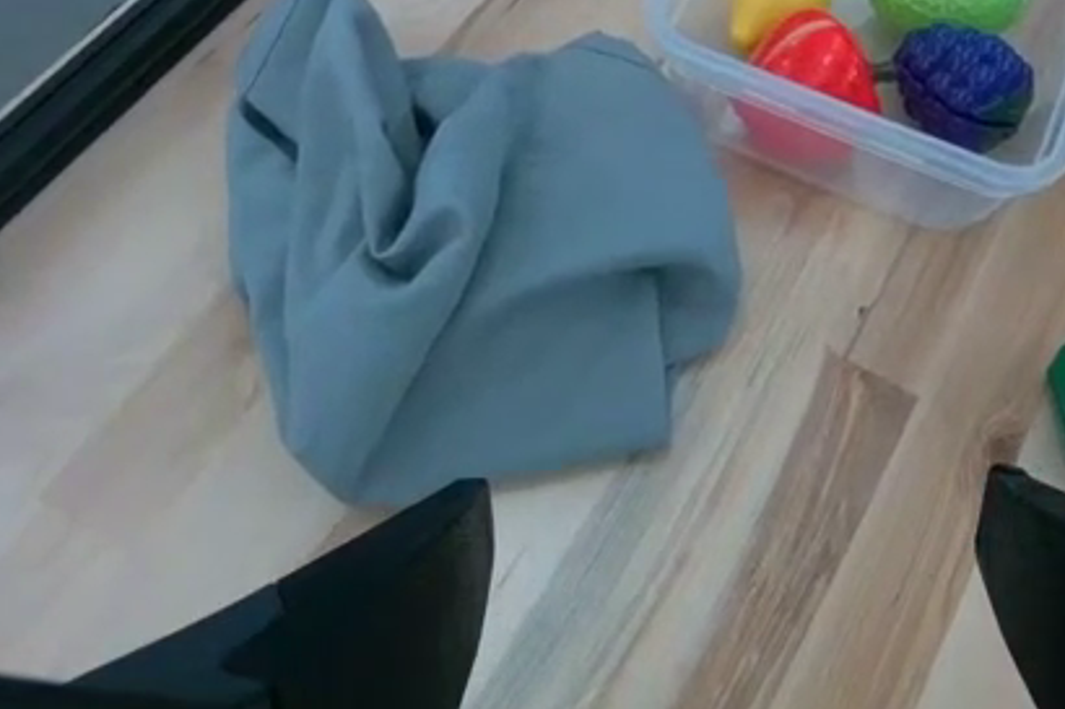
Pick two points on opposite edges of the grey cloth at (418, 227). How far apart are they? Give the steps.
Actual size ≈ 18.7 cm
Edge pixels: (233, 266), (718, 166)
Size in pixels = sqrt((718 - 233)^2 + (266 - 166)^2) = 495 px
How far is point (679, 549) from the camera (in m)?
0.30
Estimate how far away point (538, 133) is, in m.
0.33
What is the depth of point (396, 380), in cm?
27.1
